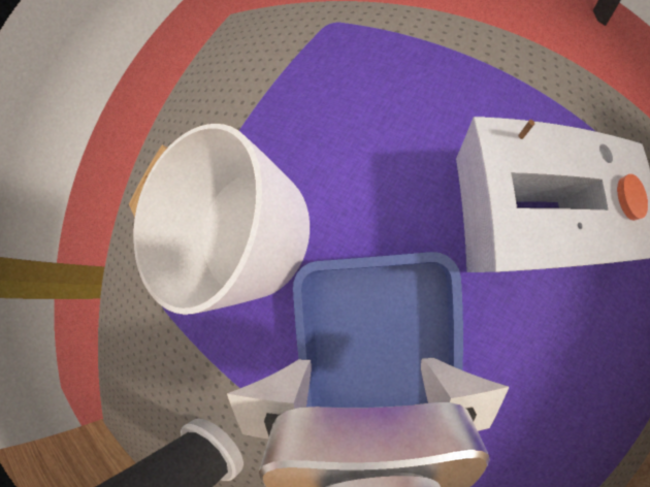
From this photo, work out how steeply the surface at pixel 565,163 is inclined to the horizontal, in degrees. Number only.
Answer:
0
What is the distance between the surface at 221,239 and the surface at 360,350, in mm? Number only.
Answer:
169
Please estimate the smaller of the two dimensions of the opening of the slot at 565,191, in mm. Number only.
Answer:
22
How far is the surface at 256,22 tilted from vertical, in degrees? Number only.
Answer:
90
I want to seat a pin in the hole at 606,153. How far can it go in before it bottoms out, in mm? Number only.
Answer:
6
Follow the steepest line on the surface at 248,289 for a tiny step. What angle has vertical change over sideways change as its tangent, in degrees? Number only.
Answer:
87
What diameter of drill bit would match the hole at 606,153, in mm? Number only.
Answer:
16
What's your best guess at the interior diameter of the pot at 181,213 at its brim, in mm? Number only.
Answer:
128
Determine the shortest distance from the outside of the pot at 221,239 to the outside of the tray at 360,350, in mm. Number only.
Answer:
10
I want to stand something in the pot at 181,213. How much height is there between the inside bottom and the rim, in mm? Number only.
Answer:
84
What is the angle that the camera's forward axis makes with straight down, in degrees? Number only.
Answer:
18
